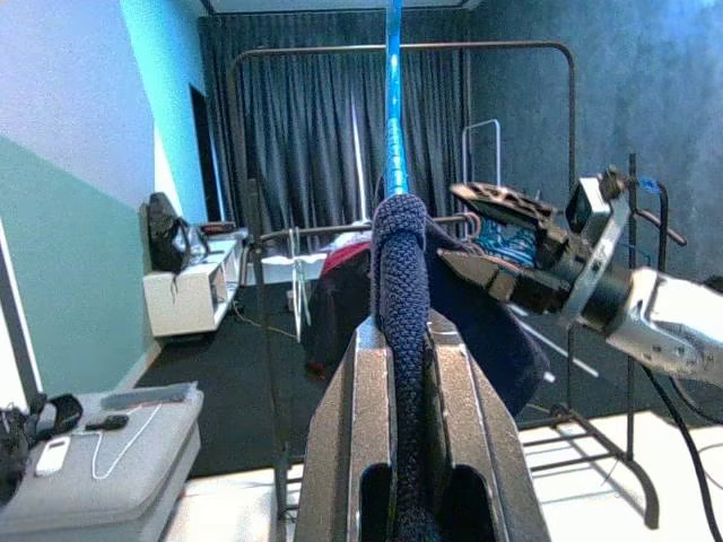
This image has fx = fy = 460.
1. Hey, which is nearer the camera, the surface at [37, 445] or the surface at [426, 461]?
It looks like the surface at [426, 461] is nearer.
2. How far away does the surface at [647, 318] sit from the point where this was shot?
About 0.305 m from the camera.
3. hey which is further back, the surface at [111, 442] or the surface at [580, 314]
The surface at [111, 442] is further.
4. What distance is there between the surface at [84, 479] and the surface at [426, 461]?
I get 1.119 m.
5. What's the camera depth reading for the surface at [84, 479]?
It's about 0.934 m away.
6. Give the depth of the surface at [696, 374] relative to the camera.
Approximately 0.302 m.
7. Compute the norm of the vector from the surface at [37, 445] to the surface at [111, 442].
Somewhere around 0.152 m.
